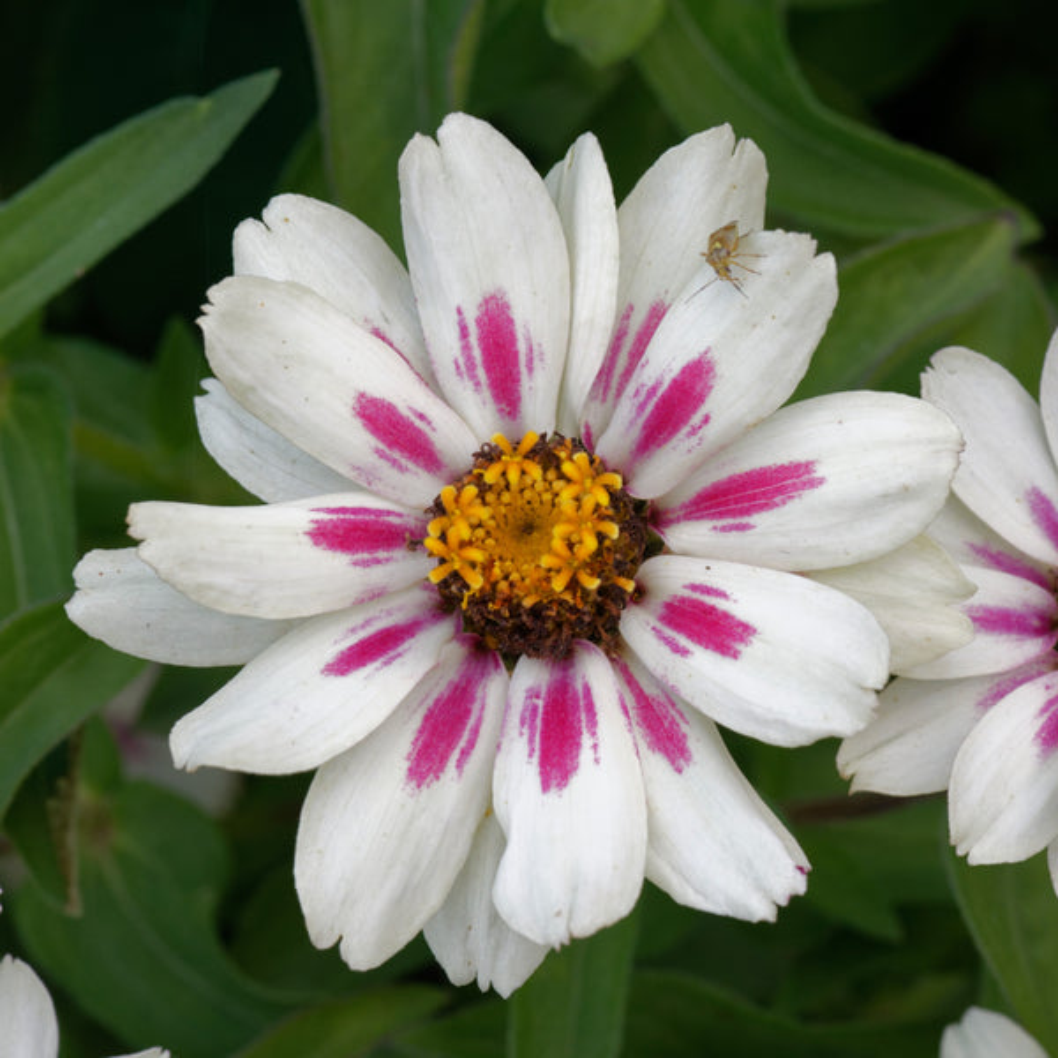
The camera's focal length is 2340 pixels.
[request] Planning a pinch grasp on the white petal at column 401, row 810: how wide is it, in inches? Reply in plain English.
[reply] I'd say 0.4 inches.
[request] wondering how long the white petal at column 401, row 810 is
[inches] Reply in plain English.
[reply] Around 0.9 inches long.
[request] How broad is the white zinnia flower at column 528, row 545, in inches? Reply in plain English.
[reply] 2.4 inches or so.
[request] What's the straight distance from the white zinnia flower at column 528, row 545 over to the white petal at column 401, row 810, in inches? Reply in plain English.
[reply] About 0.8 inches, straight-line.
